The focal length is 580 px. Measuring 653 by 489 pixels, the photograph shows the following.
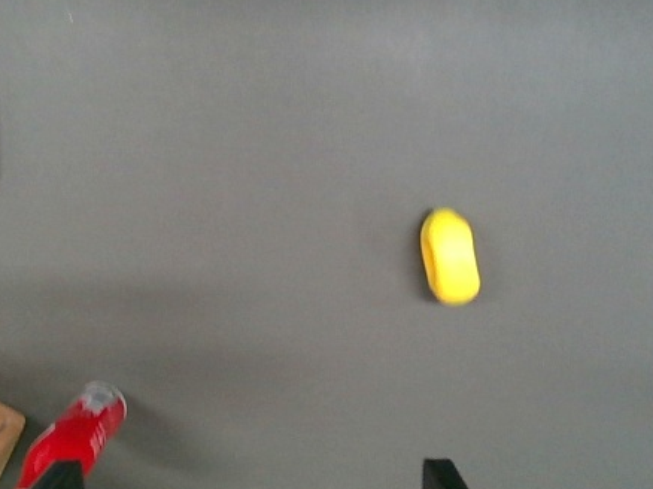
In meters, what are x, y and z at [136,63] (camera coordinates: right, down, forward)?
(-0.167, -0.159, 0.498)

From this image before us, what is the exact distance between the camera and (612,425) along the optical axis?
0.59 m

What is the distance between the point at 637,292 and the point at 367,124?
0.30 m

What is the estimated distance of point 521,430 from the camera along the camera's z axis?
587mm

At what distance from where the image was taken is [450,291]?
0.50 metres

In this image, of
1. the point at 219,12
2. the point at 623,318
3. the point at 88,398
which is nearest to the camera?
the point at 219,12

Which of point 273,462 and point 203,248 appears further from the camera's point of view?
point 273,462

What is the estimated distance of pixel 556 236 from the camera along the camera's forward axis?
546mm

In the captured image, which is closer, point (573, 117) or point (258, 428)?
point (573, 117)

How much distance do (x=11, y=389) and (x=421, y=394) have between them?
41.8cm

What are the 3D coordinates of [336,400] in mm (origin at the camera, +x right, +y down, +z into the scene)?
(9, 157, 572)

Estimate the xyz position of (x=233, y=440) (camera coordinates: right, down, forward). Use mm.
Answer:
(-96, 203, 578)

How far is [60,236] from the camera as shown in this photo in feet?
1.73

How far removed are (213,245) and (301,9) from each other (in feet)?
0.72

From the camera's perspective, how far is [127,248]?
53.2 centimetres

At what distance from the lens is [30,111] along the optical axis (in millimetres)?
503

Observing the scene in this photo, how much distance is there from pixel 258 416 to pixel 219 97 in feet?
1.03

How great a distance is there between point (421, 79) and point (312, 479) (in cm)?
40.8

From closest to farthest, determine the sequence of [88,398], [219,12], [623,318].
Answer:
[219,12] < [88,398] < [623,318]

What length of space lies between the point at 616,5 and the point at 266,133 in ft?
1.03

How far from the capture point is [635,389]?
582 mm

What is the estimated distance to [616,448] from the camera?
59.6cm

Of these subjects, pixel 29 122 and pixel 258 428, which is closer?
pixel 29 122
